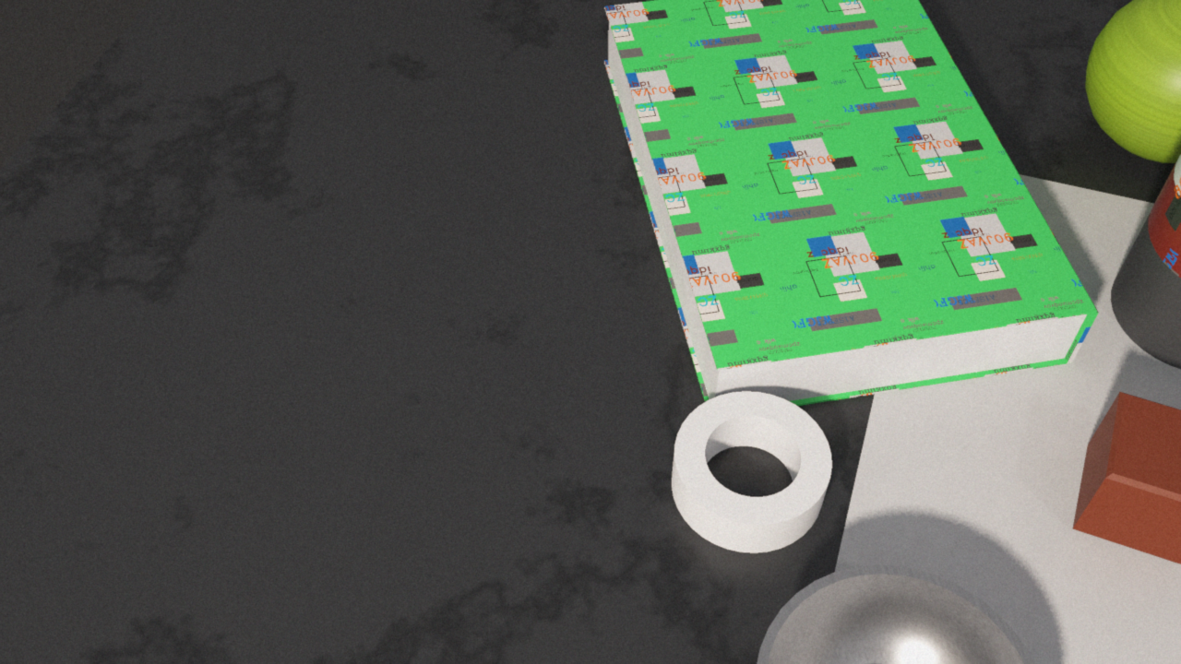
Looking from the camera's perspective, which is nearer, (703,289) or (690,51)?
(703,289)

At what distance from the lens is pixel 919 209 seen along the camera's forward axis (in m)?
0.450

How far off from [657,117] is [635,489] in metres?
0.158

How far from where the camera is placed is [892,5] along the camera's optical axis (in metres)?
0.527

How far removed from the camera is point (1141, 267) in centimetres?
43.5

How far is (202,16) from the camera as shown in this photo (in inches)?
22.60

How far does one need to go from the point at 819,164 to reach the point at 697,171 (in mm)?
48

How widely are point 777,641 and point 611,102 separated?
273 mm

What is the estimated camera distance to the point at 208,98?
0.537m

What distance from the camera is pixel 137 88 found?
541 mm

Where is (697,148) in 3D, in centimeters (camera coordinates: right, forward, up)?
(4.2, 47.1, 7.2)

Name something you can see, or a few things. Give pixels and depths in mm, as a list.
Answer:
- book (834, 200): 453 mm

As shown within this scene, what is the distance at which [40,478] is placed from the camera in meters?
0.415

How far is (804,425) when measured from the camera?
0.405 meters

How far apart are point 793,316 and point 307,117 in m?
0.243

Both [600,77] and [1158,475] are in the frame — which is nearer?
[1158,475]

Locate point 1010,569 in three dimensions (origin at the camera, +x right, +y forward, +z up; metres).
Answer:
(0.138, 0.392, -0.078)

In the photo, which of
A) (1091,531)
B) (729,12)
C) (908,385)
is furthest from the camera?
(729,12)
